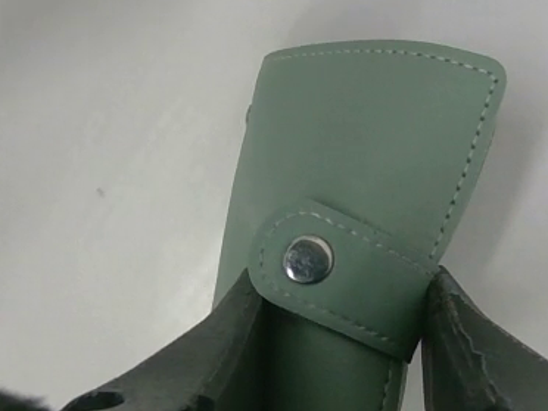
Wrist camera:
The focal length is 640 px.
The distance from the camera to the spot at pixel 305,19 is 0.190 m.
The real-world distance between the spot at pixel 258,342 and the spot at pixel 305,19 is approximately 0.114 m.
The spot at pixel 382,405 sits 0.117 m from the camera.
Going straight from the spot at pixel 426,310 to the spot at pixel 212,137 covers 0.097 m.
